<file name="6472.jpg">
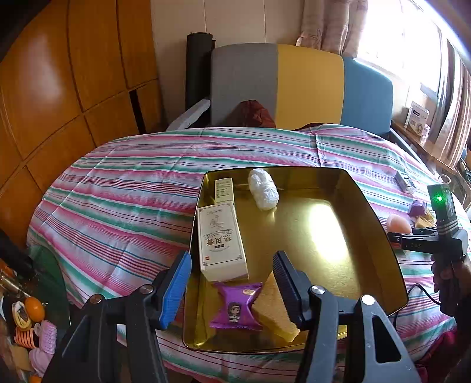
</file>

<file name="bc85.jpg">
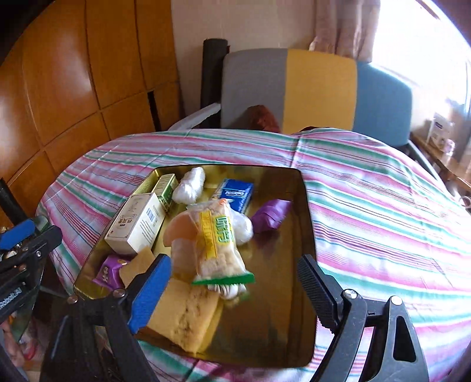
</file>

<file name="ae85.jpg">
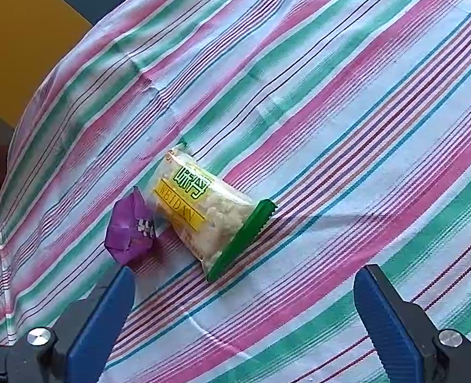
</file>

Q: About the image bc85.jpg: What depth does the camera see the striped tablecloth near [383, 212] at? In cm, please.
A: 27.5cm
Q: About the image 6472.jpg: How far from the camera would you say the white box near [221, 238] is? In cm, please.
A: 21.5cm
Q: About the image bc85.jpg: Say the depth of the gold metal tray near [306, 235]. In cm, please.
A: 21.0cm
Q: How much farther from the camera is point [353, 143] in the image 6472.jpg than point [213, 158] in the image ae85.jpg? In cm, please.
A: 19.0cm
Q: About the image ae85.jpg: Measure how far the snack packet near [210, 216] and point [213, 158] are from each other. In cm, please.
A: 6.2cm
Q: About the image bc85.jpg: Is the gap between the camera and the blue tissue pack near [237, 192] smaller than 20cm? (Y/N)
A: N
